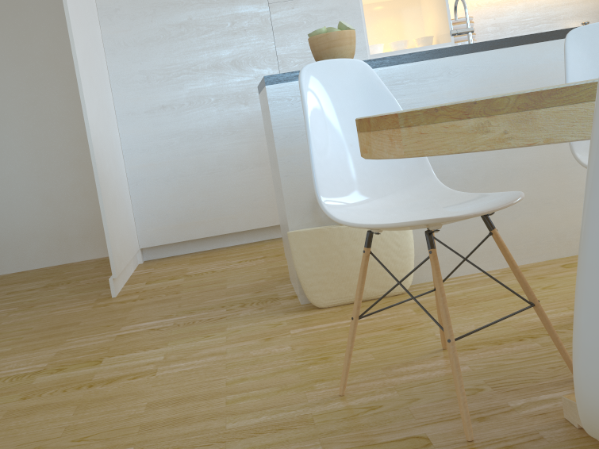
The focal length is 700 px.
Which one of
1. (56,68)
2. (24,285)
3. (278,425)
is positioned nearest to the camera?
(278,425)

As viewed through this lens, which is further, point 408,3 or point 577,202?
point 408,3

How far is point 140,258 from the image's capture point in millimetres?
4628

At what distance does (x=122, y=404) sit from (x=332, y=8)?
10.6 ft

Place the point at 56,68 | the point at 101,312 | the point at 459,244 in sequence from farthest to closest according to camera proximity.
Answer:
1. the point at 56,68
2. the point at 101,312
3. the point at 459,244

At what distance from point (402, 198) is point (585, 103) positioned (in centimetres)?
115

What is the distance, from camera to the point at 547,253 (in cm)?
301

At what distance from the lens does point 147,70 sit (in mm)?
4480

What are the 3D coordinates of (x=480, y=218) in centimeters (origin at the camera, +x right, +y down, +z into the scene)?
(76, -3, 296)

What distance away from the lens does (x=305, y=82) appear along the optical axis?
189 cm

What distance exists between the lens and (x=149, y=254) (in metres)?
4.72

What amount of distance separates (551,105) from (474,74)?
2143 mm

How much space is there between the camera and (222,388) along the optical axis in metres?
2.11

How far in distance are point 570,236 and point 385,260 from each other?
2.75 feet

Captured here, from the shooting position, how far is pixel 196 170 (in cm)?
459

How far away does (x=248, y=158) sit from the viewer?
462cm

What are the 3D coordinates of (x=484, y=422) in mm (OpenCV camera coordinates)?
(418, 447, 1637)

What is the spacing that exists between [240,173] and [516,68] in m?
2.18

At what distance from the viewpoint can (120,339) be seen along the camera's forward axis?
283 centimetres

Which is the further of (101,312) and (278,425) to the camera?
(101,312)

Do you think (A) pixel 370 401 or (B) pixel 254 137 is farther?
(B) pixel 254 137

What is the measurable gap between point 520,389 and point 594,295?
1.46 m

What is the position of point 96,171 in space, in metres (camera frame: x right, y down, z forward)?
(-1.05, -0.27, 3.59)
